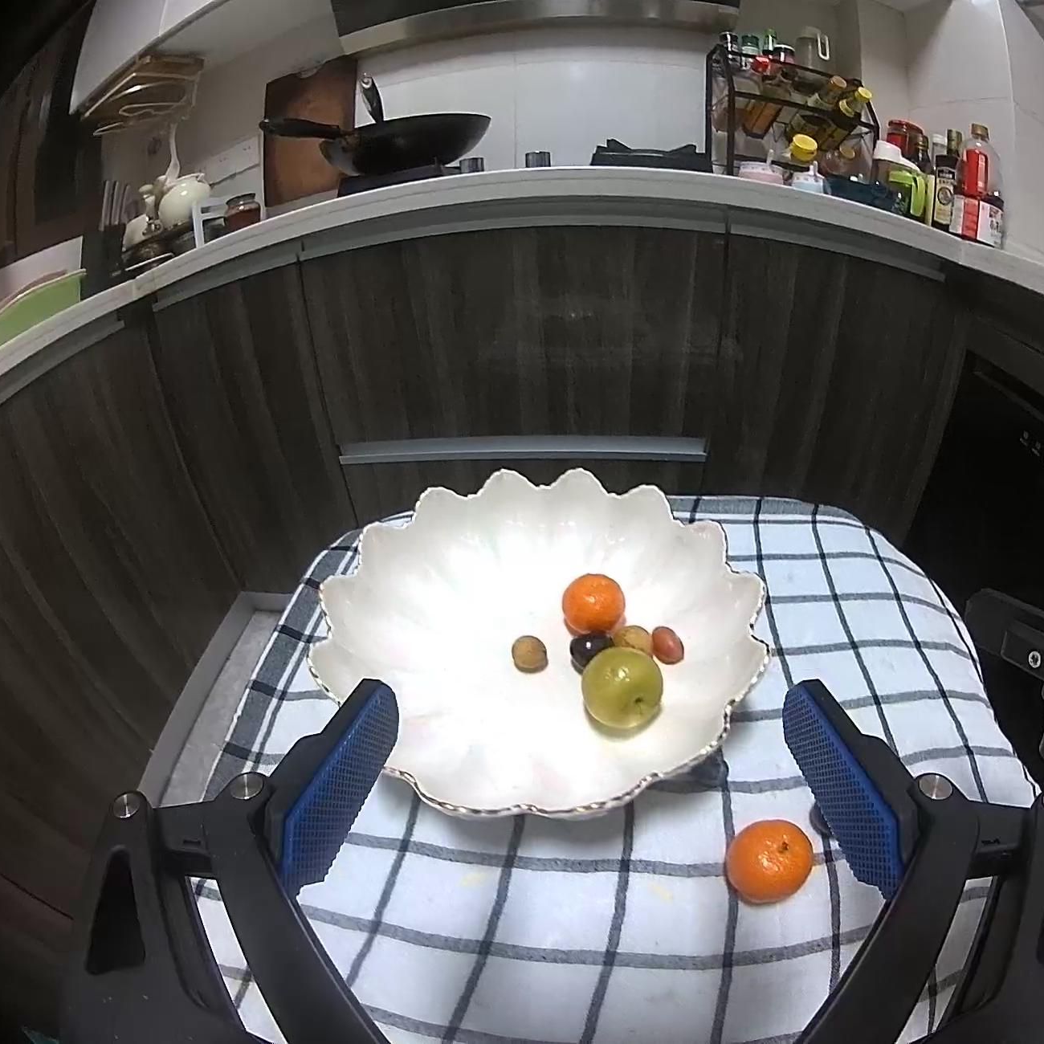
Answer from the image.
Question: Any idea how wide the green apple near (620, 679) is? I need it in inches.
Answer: 1.8

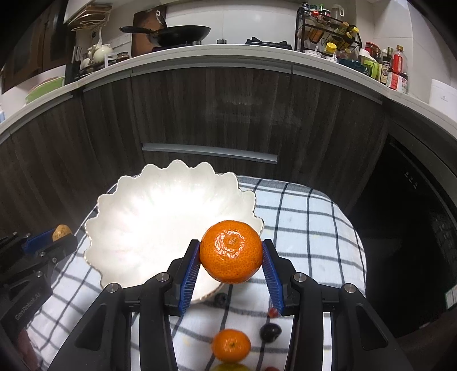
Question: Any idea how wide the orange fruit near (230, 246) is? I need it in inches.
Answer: 1.5

